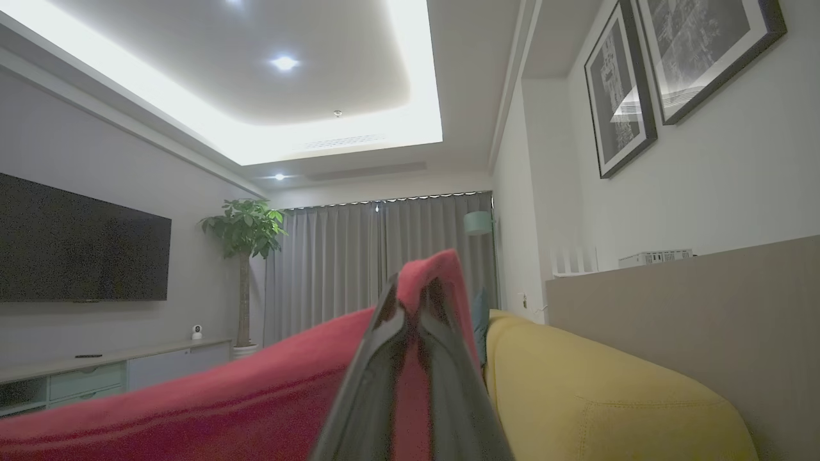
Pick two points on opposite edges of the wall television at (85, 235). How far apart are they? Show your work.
Real size ≈ 72.0 cm
Endpoints: (85, 196), (85, 301)
Size in pixels = 301 - 196 = 105 px
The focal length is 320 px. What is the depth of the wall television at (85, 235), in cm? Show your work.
Depth = focal length * real size / size in pixels = 320 * 72.0 / 105 = 219.4 cm
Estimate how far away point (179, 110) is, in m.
2.743
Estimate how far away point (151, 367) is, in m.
2.172
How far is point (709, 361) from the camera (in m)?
0.581
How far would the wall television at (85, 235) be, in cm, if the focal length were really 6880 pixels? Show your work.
Depth = focal length * real size / size in pixels = 6880 * 72.0 / 105 = 4717.7 cm
